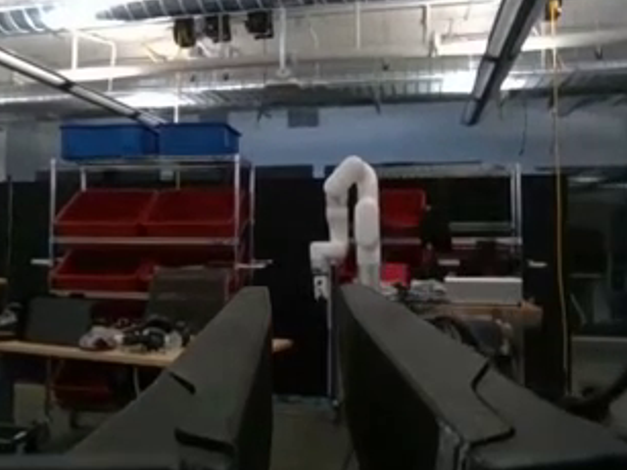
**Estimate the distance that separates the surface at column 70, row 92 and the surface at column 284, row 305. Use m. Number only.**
2.464

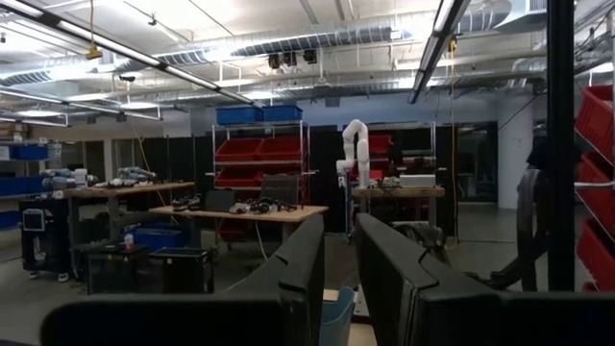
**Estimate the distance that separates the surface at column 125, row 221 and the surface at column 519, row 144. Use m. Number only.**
5.418

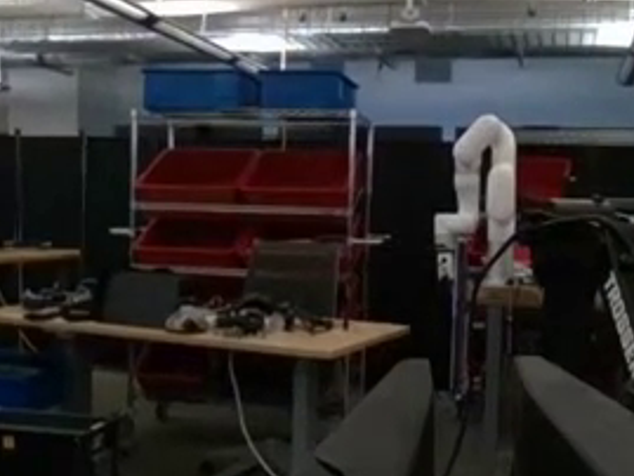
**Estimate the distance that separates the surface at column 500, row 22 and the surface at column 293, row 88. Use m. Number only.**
1.624

